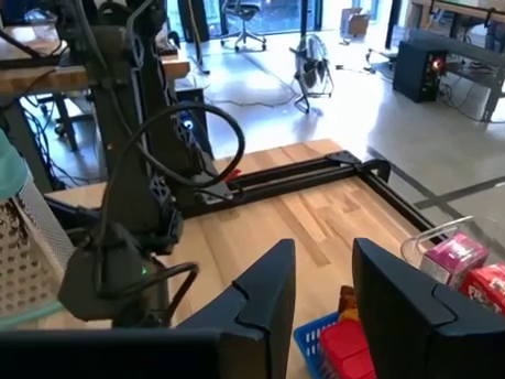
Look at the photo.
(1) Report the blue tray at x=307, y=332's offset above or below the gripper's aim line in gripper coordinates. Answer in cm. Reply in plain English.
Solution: In the gripper's frame, the vertical correction needed to align with the blue tray at x=307, y=332 is 23.3 cm down.
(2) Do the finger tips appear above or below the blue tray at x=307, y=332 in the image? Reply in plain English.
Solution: The finger tips appear above the blue tray at x=307, y=332 in the image.
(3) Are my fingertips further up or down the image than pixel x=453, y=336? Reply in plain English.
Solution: The fingertips are further up in the image.
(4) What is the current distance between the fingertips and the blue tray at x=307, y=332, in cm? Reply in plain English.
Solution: The gap from the gripper tips to the blue tray at x=307, y=332 is around 33.0 cm.
